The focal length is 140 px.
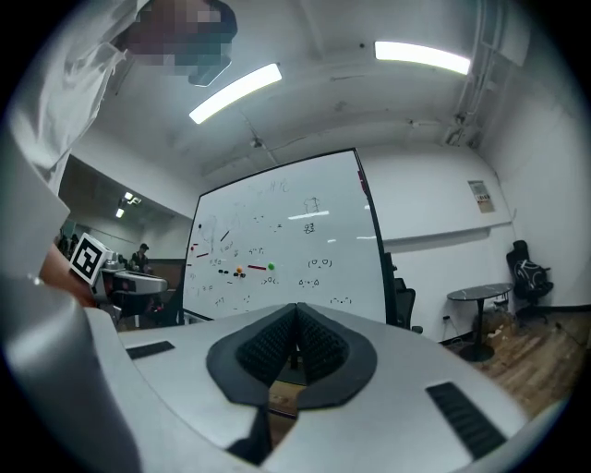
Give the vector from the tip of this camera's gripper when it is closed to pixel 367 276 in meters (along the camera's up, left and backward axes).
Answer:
(-0.101, -0.270, -0.375)

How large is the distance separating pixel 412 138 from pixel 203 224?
3153mm

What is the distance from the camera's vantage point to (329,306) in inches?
19.47

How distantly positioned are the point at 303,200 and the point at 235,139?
232.4cm

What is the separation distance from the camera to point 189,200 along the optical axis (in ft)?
7.924

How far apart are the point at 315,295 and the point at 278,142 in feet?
7.868

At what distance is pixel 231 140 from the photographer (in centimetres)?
205.3

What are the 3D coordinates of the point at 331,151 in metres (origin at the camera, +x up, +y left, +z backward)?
(0.476, -0.192, -0.708)

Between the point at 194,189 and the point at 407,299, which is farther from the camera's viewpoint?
the point at 194,189

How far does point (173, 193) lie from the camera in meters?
2.030

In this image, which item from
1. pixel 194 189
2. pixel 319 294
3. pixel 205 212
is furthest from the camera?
pixel 194 189

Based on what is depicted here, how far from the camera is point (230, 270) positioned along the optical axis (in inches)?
27.01

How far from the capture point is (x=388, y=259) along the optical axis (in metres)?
0.467

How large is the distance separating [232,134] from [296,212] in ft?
7.663

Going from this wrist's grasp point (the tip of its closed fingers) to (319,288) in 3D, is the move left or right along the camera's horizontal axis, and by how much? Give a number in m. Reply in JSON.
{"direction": "right", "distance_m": 0.090}

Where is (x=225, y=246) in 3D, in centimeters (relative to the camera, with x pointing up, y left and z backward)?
(-5.9, 41.3, -74.2)

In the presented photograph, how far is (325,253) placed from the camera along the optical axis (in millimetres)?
561

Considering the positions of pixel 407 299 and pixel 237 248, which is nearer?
pixel 237 248

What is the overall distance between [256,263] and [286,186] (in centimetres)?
43.6

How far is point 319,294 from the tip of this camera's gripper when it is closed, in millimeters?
460

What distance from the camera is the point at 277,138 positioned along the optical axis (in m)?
2.090

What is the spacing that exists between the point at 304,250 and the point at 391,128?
2.508 m

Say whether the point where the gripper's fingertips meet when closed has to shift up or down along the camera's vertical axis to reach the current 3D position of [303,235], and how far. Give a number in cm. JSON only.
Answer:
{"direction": "up", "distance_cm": 5.7}

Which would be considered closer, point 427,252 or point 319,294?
point 319,294

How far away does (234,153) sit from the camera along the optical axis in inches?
91.96

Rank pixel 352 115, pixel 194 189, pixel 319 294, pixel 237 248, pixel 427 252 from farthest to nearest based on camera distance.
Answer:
1. pixel 194 189
2. pixel 352 115
3. pixel 427 252
4. pixel 237 248
5. pixel 319 294

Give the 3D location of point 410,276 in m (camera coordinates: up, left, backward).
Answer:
(-0.497, -1.370, -1.393)
